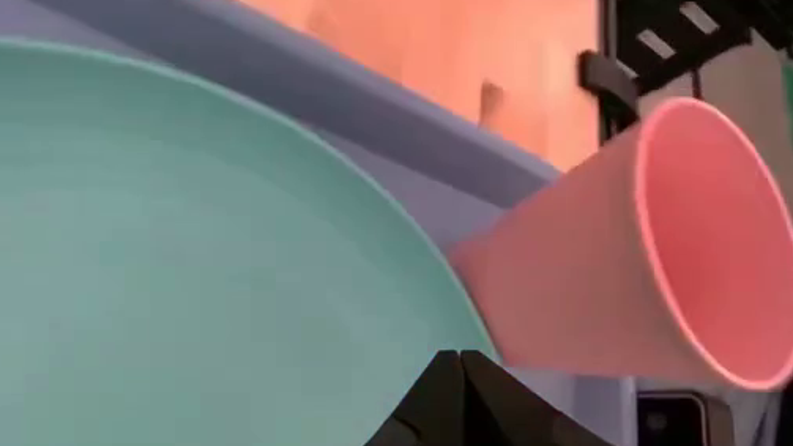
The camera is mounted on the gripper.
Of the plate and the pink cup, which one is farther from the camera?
The plate.
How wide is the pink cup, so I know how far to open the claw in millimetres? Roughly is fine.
97 mm.
